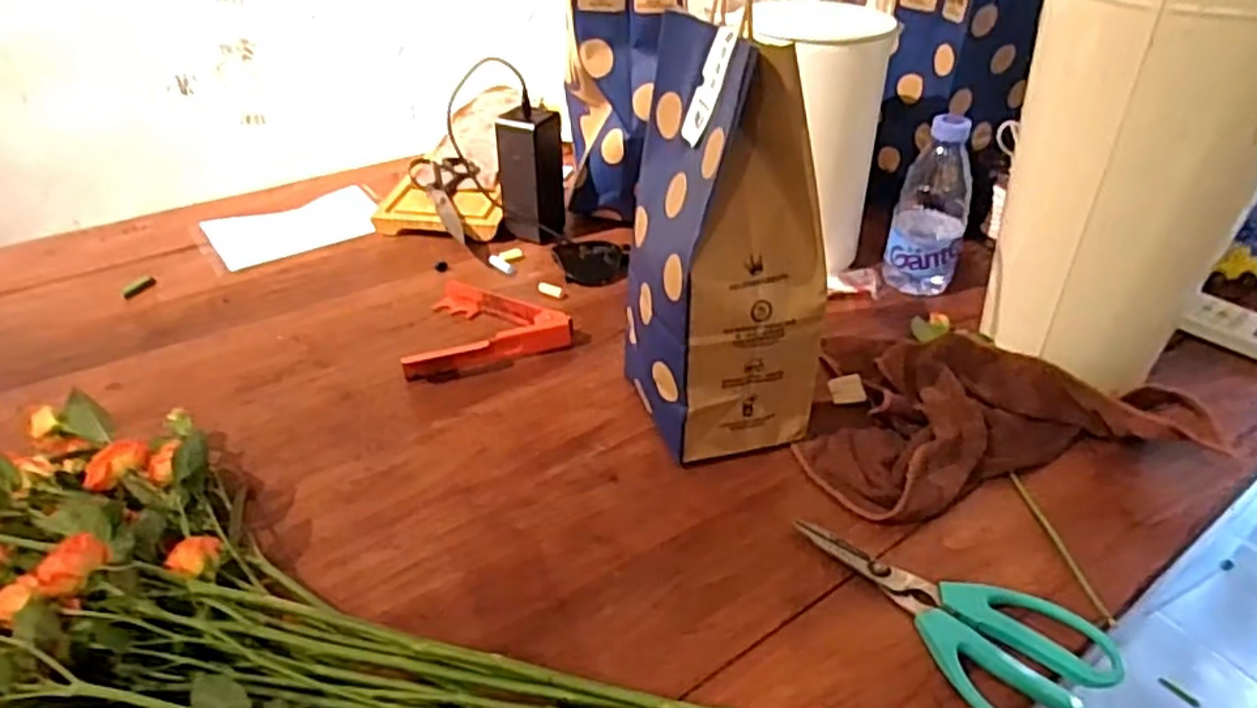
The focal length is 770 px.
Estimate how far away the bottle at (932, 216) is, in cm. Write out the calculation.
Endpoints: (956, 114), (910, 295)
Actual size ~ 17.2 cm
Apparent size = sqrt((956 - 910)**2 + (295 - 114)**2) = 187 px
Depth = focal length * actual size / apparent size = 770 * 17.2 / 187 = 70.8 cm
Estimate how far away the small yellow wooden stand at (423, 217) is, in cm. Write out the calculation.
Endpoints: (374, 211), (502, 218)
Actual size ~ 14.1 cm
Apparent size = sqrt((502 - 374)**2 + (218 - 211)**2) = 128 px
Depth = focal length * actual size / apparent size = 770 * 14.1 / 128 = 84.8 cm
